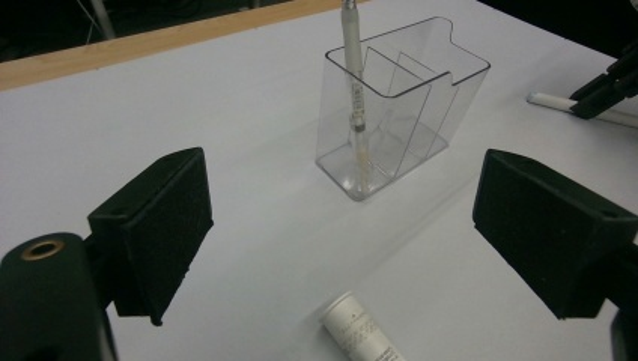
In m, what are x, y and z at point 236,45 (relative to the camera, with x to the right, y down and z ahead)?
(-0.105, -0.173, 0.416)

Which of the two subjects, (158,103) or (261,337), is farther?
(158,103)

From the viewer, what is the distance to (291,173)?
0.925ft

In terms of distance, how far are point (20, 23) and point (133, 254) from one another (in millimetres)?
1941

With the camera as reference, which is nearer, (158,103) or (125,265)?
(125,265)

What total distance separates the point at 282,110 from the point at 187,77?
0.12 m

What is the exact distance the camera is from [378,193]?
276 mm

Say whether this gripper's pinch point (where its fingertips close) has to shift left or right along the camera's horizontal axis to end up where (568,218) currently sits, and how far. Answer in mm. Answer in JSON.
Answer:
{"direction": "right", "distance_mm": 47}

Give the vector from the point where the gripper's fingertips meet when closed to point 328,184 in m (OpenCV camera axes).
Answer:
(0.003, 0.008, 0.170)

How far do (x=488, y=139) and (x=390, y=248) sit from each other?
0.18 meters

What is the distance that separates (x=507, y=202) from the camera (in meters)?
0.09

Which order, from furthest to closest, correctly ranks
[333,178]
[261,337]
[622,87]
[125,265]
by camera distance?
[622,87]
[333,178]
[261,337]
[125,265]

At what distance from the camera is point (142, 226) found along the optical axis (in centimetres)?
6.7

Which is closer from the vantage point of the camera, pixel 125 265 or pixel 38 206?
pixel 125 265

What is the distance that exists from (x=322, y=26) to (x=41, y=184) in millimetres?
384

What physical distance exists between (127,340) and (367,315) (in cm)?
14.0

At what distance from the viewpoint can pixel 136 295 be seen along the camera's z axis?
0.227ft

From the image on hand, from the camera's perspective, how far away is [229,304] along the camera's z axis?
0.675 feet

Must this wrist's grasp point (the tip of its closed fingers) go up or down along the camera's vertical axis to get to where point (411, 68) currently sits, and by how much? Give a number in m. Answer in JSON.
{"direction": "up", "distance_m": 0.087}

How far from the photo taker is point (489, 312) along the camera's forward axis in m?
0.21

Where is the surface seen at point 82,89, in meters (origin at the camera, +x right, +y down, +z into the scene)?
(-0.246, -0.095, 0.336)

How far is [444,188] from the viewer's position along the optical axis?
0.28 metres

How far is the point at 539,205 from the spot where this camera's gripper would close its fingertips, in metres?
0.06

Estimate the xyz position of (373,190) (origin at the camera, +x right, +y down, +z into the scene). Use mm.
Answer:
(45, 8, 269)

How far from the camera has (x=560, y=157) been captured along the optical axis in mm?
321

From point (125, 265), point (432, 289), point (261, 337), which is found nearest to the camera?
point (125, 265)

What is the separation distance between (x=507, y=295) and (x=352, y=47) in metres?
0.20
